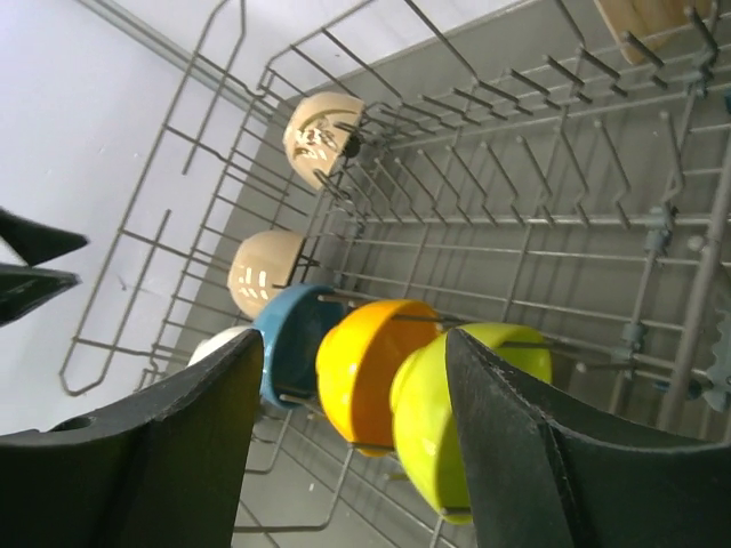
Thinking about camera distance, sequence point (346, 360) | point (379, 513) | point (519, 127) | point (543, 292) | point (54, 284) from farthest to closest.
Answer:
point (54, 284), point (519, 127), point (379, 513), point (543, 292), point (346, 360)

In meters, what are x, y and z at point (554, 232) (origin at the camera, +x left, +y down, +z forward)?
(-0.151, -0.036, 0.355)

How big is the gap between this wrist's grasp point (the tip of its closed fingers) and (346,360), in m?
0.136

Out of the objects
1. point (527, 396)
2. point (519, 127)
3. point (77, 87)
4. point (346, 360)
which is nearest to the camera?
point (527, 396)

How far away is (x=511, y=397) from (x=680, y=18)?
0.386 m

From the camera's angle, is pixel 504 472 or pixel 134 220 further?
pixel 134 220

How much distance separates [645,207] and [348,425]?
251 millimetres

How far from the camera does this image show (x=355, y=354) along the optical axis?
0.909 feet

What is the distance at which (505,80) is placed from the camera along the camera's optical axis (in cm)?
45.9

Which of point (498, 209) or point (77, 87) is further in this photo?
point (77, 87)

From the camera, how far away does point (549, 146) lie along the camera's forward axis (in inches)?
15.31

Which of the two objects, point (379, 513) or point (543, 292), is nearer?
point (543, 292)

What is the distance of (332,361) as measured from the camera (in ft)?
0.951

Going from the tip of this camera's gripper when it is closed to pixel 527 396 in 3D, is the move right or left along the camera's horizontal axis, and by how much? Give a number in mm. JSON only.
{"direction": "right", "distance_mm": 36}

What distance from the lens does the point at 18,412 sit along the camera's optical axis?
0.817m

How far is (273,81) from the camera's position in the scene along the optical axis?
0.879m

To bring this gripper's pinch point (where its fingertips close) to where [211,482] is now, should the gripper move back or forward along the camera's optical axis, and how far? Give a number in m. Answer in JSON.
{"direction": "back", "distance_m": 0.053}

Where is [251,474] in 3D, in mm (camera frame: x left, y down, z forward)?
(140, 242, 547)

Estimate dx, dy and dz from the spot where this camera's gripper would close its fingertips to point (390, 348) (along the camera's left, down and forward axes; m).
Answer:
(-0.019, 0.025, 0.136)

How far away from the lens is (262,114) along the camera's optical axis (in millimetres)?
1004

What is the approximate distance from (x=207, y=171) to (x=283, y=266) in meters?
0.604

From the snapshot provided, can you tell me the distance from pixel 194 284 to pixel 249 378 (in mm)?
916

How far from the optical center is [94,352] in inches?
34.65

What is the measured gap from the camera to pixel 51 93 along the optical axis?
31.32 inches

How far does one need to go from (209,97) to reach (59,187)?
13.70 inches

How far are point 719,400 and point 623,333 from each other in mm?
61

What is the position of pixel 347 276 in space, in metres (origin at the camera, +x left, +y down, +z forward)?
(0.021, -0.001, 0.543)
